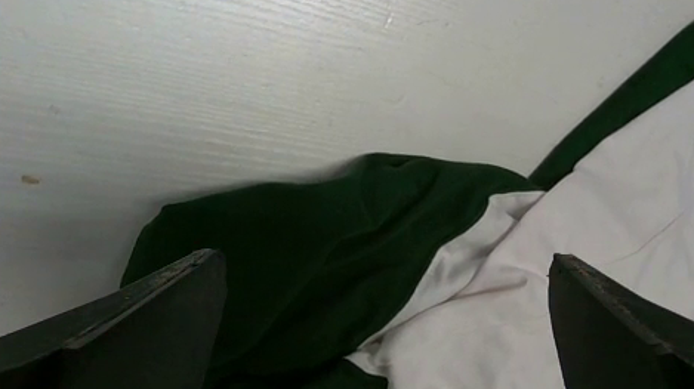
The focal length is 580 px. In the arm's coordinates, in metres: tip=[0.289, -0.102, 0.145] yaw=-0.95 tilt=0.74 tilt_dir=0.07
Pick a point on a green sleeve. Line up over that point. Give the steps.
Green sleeve: at (298, 268)
Spot straight below the gripper: (269, 164)
Offset right in the picture ≈ 0.002 m
Offset up in the picture ≈ -0.037 m
Picture right, in the arm's axes = (cos(yaw), sin(yaw)) = (cos(-0.95), sin(-0.95)) = (0.582, -0.813)
Picture up, in the arm's axes = (-sin(yaw), cos(yaw)) = (0.813, 0.582)
Move = offset right × picture right + offset up × picture up = 0.002 × (0.582, -0.813) + (-0.037) × (0.813, 0.582) = (-0.029, -0.023) m
Goal = tip + move = (0.289, -0.102) + (-0.029, -0.023) = (0.260, -0.125) m
Length of the move = √((-0.029)² + (-0.023)²) = 0.037 m
Lined up to begin with (within 0.02 m)? 0.037 ≥ 0.02, so no
